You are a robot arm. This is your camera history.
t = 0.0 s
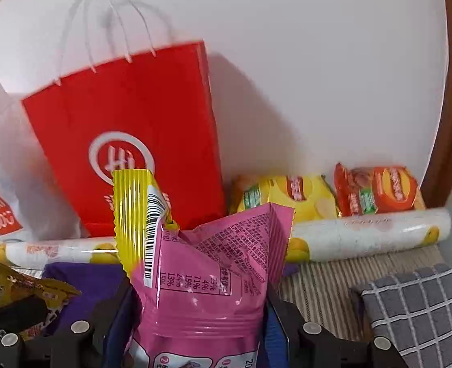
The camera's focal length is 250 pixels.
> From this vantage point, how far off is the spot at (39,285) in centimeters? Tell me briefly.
Somewhere near 12 centimeters.
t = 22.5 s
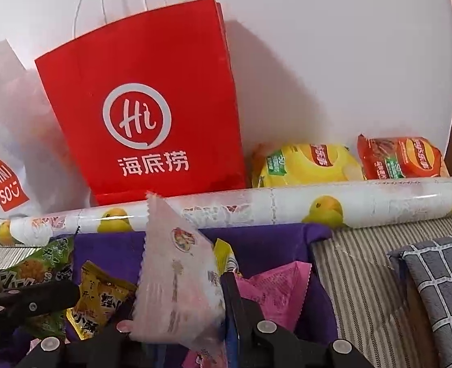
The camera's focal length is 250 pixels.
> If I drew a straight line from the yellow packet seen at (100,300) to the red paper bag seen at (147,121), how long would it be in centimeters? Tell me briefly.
Looks like 20 centimeters.
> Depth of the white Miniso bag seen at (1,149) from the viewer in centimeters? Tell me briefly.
Roughly 25 centimeters.
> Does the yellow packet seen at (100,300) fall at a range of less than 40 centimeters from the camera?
yes
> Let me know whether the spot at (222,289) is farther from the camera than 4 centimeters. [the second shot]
yes
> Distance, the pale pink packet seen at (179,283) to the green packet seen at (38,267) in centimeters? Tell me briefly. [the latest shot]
Around 11 centimeters, point to point.
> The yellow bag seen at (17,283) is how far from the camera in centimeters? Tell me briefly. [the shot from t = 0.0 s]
10 centimeters.
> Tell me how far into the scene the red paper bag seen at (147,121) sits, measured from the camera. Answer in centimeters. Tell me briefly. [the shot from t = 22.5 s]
27 centimeters, roughly.
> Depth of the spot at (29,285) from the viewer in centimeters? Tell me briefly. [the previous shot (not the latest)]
Somewhere near 11 centimeters.
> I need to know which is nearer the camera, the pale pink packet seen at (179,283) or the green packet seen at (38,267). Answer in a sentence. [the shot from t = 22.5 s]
The pale pink packet is nearer.
